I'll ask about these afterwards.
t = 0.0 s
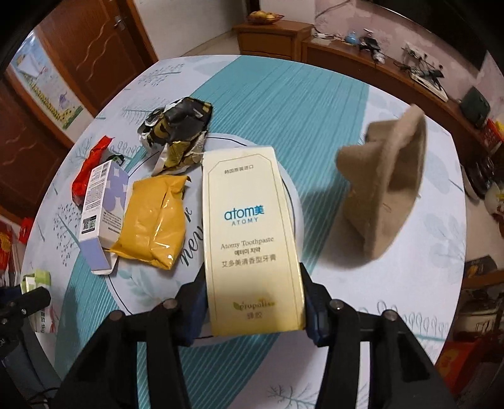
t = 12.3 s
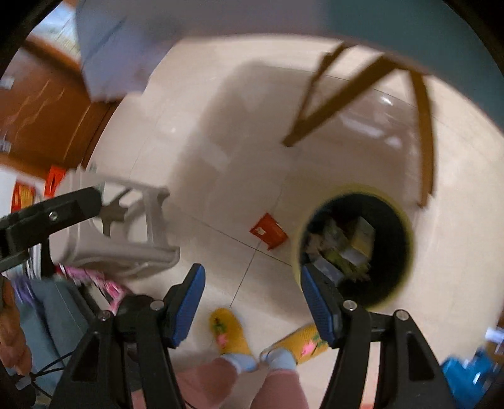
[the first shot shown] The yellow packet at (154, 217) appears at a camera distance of 13.6 cm.
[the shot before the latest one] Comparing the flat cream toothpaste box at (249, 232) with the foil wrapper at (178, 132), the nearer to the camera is the flat cream toothpaste box.
